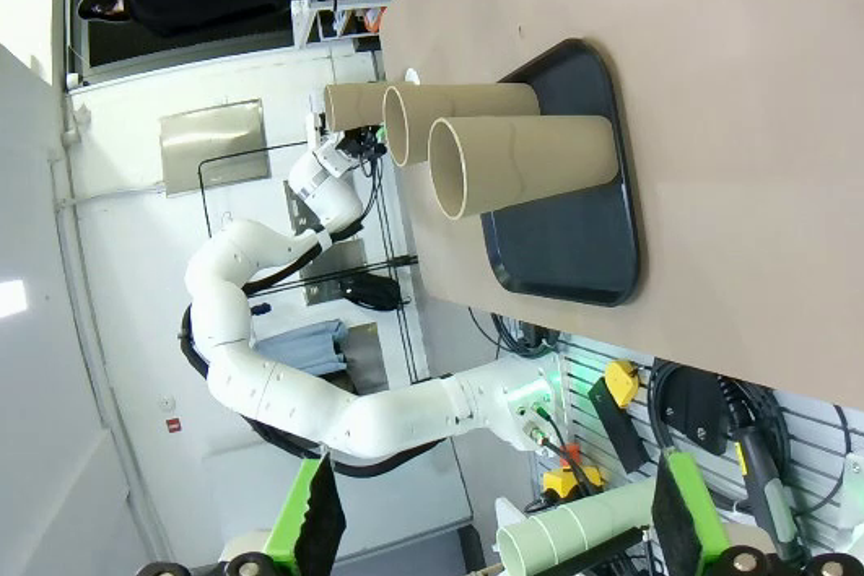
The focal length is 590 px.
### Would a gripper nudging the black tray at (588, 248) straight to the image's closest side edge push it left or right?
right

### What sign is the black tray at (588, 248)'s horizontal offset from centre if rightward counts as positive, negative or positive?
positive

